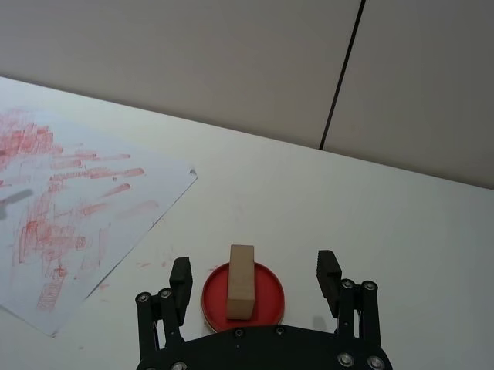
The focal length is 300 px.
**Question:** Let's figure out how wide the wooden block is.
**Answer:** About 1.8 cm.

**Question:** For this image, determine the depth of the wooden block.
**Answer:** 22.0 cm, roughly.

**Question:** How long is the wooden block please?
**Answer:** It's about 5.3 cm long.

